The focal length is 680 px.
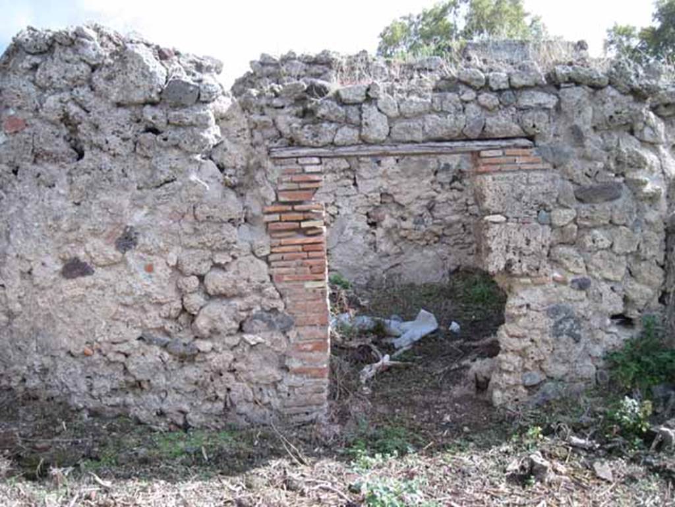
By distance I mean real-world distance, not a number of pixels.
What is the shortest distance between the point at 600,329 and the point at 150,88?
3.74 m

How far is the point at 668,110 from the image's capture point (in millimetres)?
5324

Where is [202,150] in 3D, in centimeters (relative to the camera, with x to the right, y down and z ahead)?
(-95, -72, 473)

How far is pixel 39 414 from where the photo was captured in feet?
15.1

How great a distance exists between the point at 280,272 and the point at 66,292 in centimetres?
148

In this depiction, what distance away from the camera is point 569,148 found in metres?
5.06

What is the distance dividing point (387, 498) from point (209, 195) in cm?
233

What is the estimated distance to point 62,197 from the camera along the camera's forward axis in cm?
466

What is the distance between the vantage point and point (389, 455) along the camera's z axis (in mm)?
4508

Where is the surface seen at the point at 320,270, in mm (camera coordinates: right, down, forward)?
(-126, 121, 4879)

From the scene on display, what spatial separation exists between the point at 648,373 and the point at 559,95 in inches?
85.4

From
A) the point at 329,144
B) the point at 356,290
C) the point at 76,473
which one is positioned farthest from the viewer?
the point at 356,290

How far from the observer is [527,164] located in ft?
16.5

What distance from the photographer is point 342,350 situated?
6438 millimetres

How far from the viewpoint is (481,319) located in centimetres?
731

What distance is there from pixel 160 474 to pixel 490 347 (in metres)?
3.40

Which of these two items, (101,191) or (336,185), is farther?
(336,185)

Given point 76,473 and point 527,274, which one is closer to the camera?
point 76,473

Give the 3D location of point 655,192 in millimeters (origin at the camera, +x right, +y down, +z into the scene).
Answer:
(2422, -464, 5156)

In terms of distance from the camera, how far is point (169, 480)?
4121 mm

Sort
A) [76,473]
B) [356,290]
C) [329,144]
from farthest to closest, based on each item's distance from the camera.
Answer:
[356,290] > [329,144] > [76,473]

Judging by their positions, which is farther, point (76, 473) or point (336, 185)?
point (336, 185)

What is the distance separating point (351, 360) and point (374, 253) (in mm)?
3268
